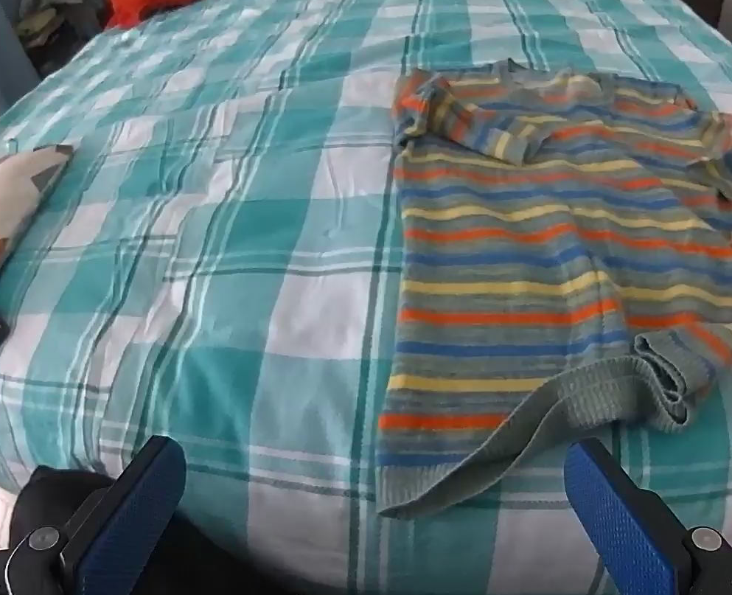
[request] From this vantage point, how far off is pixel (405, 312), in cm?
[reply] About 32.9 cm from the camera.
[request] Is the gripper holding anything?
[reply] No, it's empty.
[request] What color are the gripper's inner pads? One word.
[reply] Blue
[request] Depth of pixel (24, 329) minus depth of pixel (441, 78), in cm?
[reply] Close to -9.1 cm.
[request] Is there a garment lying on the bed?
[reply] Yes, there is.
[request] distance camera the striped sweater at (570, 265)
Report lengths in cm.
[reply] I'd say 32.1 cm.
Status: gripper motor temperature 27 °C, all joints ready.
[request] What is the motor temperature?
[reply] 27 °C
